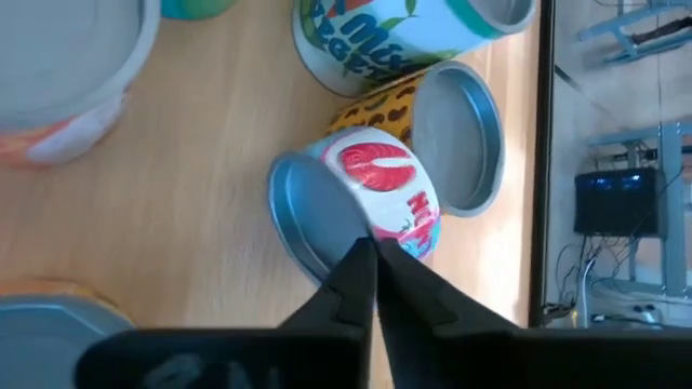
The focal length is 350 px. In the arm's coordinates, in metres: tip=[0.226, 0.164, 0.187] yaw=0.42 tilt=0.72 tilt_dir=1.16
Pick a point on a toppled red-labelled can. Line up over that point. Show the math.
Toppled red-labelled can: at (362, 205)
Going straight down, the gripper lands at: (292, 245)
Gap right in the picture ≈ -0.011 m (measured in the arm's xy plane; from this camera angle, the point appears right of the landing spot)
Gap up in the picture ≈ 0.014 m
Picture right, in the arm's axes = (cos(yaw), sin(yaw)) = (cos(0.42), sin(0.42)) = (0.913, 0.408)
Picture up, in the arm's axes = (-sin(yaw), cos(yaw)) = (-0.408, 0.913)
Move = gap right * picture right + gap up * picture up = -0.011 * (0.913, 0.408) + 0.014 * (-0.408, 0.913) = (-0.016, 0.008) m
Target = tip + move = (0.226, 0.164) + (-0.016, 0.008) = (0.210, 0.172) m
Length of the move = sqrt((-0.016)^2 + 0.008^2) = 0.018 m
Already lined up (within 0.02 m)? 0.018 < 0.02, so yes
